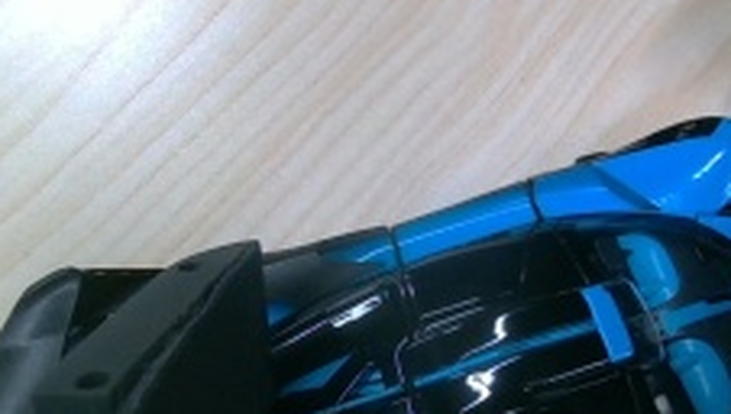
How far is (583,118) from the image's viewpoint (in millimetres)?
152

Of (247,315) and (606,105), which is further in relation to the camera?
(606,105)

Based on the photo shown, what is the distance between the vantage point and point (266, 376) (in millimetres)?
102

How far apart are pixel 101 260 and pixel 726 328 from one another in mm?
120

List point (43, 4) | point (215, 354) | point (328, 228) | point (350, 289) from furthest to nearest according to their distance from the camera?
point (43, 4) > point (328, 228) > point (350, 289) > point (215, 354)

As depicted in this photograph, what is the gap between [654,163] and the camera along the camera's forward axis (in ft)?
0.379

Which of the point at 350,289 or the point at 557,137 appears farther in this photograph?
the point at 557,137

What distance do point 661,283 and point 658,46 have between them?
0.245ft

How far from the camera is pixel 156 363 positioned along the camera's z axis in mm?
69

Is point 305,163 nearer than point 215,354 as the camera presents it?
No

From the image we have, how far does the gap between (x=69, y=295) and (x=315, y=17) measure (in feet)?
0.309

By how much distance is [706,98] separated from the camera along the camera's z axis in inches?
5.89

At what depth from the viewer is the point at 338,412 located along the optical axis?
0.099 meters

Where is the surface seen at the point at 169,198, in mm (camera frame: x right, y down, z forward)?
(-41, -2, 157)

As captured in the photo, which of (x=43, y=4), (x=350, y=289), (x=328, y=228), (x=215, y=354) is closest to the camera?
(x=215, y=354)

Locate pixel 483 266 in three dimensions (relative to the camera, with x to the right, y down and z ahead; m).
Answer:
(0.018, 0.009, 0.107)

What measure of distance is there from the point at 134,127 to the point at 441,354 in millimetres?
101

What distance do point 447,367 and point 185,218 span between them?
7.8 cm

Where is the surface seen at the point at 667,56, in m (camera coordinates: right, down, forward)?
(0.070, -0.035, 0.156)

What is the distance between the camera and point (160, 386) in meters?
0.068

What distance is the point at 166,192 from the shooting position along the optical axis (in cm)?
15.8

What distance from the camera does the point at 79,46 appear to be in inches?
7.14

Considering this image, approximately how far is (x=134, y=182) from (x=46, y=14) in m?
0.058
